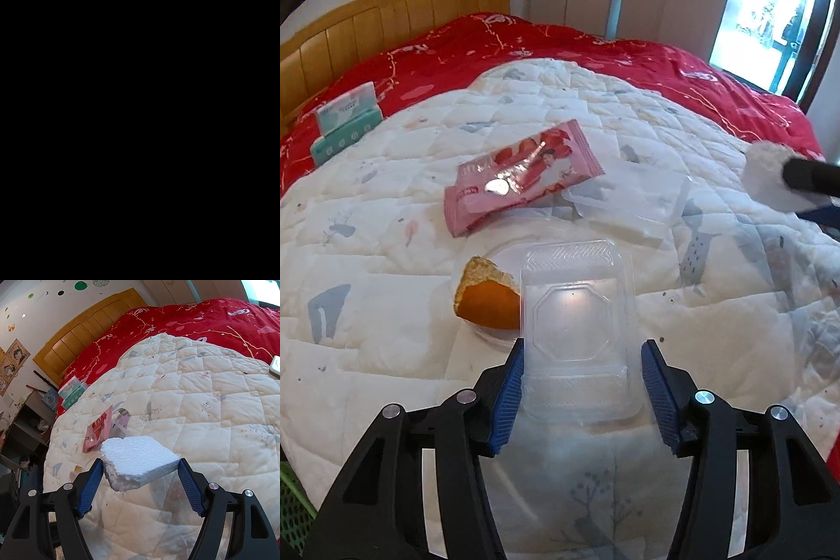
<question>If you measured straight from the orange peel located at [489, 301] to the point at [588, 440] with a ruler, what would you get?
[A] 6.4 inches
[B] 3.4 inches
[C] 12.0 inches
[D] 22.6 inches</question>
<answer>[B]</answer>
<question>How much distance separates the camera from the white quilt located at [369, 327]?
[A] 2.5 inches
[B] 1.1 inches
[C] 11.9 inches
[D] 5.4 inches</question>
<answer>[D]</answer>
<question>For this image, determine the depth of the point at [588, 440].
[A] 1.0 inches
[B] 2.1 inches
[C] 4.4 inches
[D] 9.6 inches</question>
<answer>[C]</answer>
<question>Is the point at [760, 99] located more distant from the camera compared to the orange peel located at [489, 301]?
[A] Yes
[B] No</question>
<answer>[A]</answer>
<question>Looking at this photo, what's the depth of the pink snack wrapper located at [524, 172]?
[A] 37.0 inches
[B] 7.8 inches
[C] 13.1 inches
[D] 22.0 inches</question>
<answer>[B]</answer>
